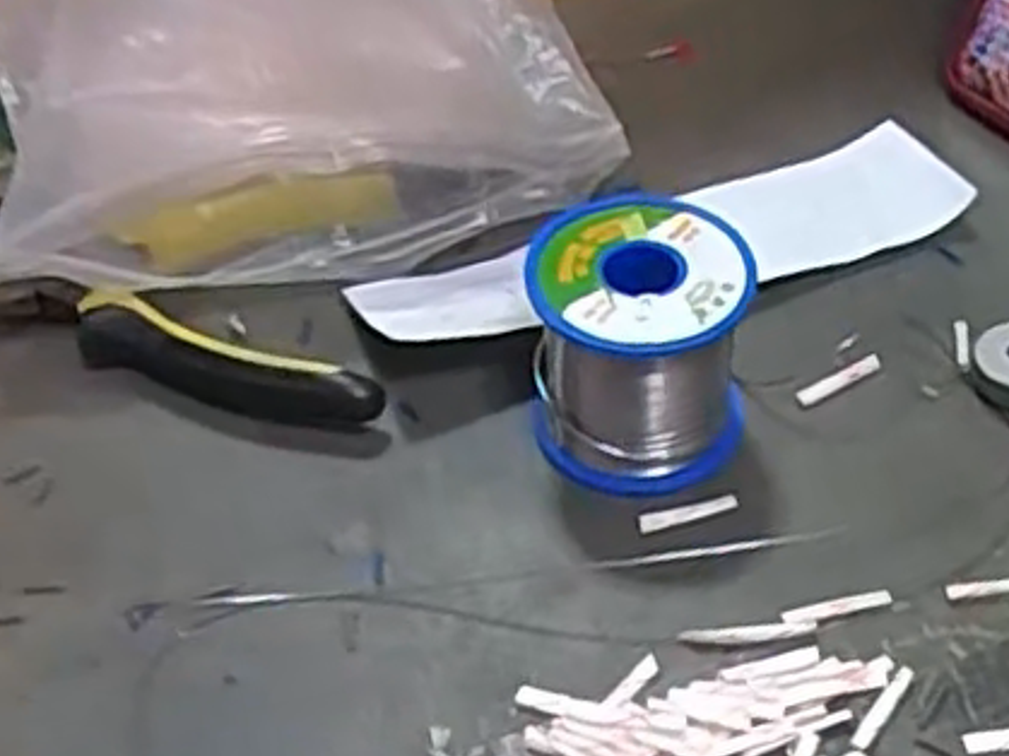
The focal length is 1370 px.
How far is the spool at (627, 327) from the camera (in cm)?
41.7
